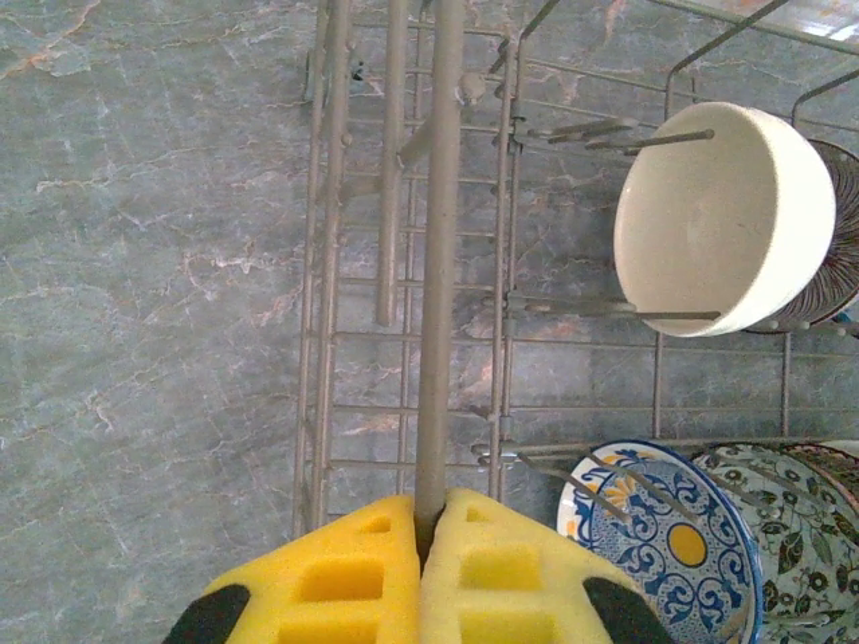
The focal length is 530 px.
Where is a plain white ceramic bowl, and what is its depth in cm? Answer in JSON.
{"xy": [726, 222], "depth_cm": 25.6}
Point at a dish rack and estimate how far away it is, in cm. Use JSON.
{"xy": [532, 124], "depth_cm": 35.9}
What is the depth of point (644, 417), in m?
0.378
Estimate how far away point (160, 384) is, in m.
0.288
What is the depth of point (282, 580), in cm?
6.4
